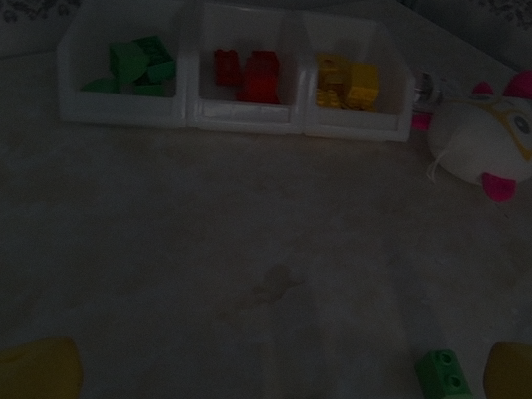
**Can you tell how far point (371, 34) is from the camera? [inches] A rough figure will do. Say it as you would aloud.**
twenty-one inches

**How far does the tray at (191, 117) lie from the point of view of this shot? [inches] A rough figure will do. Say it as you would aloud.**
sixteen inches

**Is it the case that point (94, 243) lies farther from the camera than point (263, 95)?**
no

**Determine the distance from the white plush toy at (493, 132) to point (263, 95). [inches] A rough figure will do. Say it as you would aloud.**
nine inches

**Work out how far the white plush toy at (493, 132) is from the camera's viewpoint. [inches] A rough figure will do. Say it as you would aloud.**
sixteen inches

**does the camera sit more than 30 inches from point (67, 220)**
no

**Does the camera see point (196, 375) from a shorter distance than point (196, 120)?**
yes

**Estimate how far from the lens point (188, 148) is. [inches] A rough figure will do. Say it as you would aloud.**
seventeen inches

